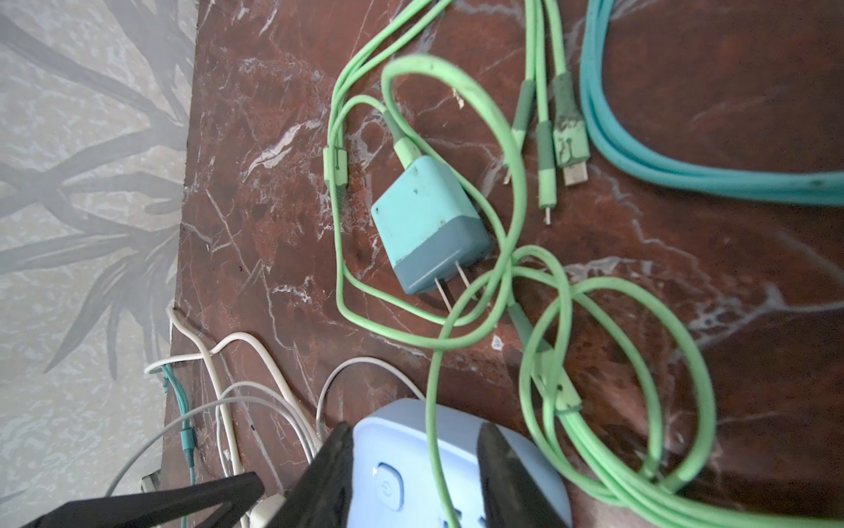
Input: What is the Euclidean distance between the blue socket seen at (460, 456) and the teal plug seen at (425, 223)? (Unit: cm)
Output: 8.5 centimeters
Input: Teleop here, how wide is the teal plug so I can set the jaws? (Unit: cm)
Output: 4.4 centimeters
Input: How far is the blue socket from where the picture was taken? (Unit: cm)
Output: 11.0 centimeters
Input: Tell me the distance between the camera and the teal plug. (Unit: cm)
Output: 12.7 centimeters
